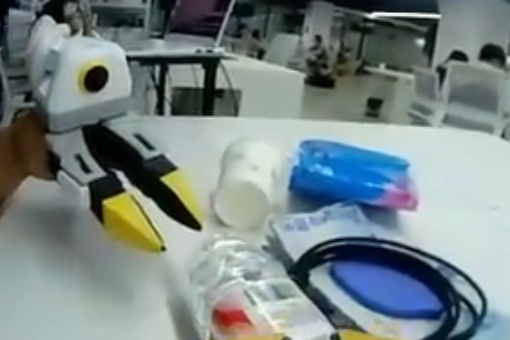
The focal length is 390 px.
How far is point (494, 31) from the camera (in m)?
4.611
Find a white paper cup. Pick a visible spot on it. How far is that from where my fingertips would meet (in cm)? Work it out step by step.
Where the fingertips would meet: at (337, 321), depth: about 12.8 cm
White paper cup: at (246, 194), depth: about 33.6 cm
Ahead = object depth - fingertip depth = 33.6 - 12.8 = 20.8 cm
Right of the fingertips: about -6.3 cm
Down from the fingertips: about -2.9 cm
Distance = sqrt(ahead^2 + right^2 + down^2) = sqrt(20.8^2 + (-6.3)^2 + (-2.9)^2) = 21.9 cm
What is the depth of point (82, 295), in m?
0.226
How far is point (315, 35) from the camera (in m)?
5.335
